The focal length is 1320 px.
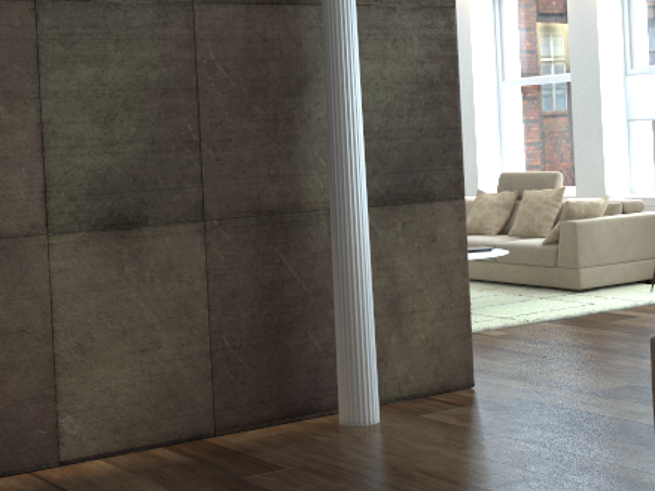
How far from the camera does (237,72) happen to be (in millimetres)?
6151

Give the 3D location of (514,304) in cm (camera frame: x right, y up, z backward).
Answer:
(141, -44, -1002)

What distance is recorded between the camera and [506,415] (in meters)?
6.29

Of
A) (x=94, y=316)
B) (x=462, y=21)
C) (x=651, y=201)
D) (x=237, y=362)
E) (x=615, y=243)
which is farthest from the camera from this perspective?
(x=462, y=21)

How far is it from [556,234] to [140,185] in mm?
5493

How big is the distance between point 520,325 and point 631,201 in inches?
98.3

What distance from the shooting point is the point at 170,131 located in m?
5.98

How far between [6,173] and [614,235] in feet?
20.5

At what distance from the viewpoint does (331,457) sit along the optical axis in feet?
18.6

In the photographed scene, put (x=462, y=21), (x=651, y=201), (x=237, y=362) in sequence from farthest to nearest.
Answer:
(x=462, y=21)
(x=651, y=201)
(x=237, y=362)

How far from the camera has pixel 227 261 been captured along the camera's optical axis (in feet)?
20.2

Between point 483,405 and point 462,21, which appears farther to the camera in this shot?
point 462,21

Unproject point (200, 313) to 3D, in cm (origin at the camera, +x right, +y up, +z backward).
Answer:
(-58, -31, -610)

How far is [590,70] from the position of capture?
1217 centimetres

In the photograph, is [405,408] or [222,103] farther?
[405,408]

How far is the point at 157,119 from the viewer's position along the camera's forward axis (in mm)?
5940

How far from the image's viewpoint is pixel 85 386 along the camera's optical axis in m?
5.82

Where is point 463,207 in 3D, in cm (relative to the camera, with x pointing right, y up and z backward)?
(71, 20, -691)

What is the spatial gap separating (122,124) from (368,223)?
55.2 inches

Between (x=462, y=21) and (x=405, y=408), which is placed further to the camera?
(x=462, y=21)

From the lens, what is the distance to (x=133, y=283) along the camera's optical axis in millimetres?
5915

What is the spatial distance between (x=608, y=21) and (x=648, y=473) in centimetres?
767

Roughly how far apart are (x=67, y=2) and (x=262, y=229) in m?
1.40
